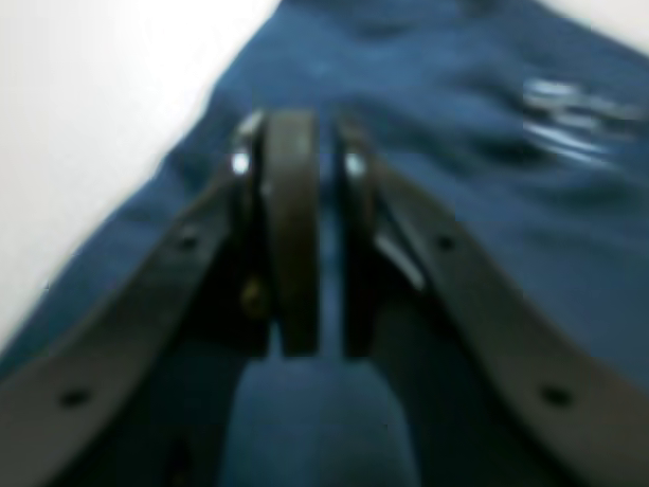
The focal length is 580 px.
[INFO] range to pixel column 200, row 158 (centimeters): 21.6
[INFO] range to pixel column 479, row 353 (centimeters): 6.4
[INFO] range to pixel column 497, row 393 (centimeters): 5.9
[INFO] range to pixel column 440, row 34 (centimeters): 23.5
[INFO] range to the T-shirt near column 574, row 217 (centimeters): 21.4
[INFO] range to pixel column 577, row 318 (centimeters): 20.7
